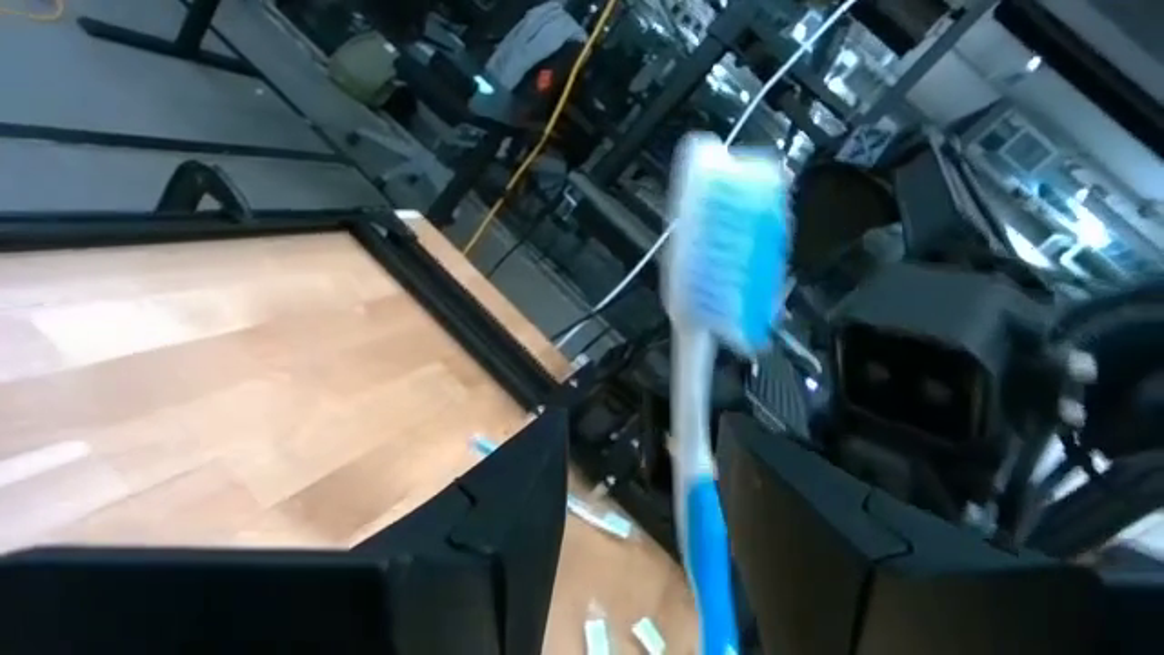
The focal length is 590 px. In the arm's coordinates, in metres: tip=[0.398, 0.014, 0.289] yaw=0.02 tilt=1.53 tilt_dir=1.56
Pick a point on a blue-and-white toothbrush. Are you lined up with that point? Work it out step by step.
Blue-and-white toothbrush: at (730, 239)
Spot straight below the gripper: (641, 435)
Offset right in the picture ≈ -0.015 m (measured parallel to the ground, though from here the point appears right of the landing spot)
Offset up in the picture ≈ -0.003 m
Picture right, in the arm's axes = (cos(yaw), sin(yaw)) = (cos(0.02), sin(0.02)) = (1.000, 0.020)
Picture up, in the arm's axes = (-sin(yaw), cos(yaw)) = (-0.020, 1.000)
Move = offset right * picture right + offset up * picture up = -0.015 * (1.000, 0.020) + (-0.003) * (-0.020, 1.000) = (-0.015, -0.003) m
Target = tip + move = (0.398, 0.014) + (-0.015, -0.003) = (0.383, 0.011) m
Distance to move = sqrt((-0.015)^2 + (-0.003)^2) = 0.015 m
Lined up (within 0.02 m)? 0.015 < 0.02, so yes
